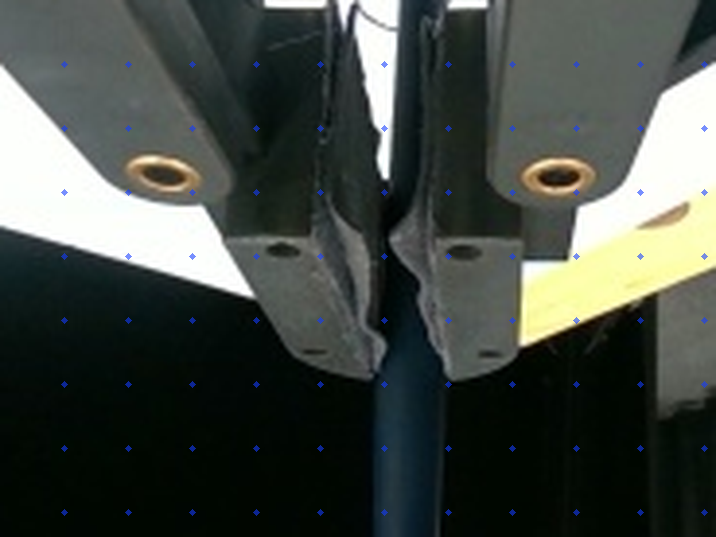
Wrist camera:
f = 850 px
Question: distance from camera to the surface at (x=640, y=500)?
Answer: 136.4 centimetres

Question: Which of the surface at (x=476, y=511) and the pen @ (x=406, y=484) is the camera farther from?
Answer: The surface at (x=476, y=511)

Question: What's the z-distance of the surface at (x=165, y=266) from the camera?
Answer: 59.0 centimetres

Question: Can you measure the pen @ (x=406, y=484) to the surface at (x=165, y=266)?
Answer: 49.7 centimetres

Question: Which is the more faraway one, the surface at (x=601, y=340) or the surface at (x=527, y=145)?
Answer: The surface at (x=601, y=340)

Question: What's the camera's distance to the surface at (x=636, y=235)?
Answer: 50.1 centimetres

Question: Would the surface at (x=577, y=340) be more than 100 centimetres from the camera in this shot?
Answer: Yes

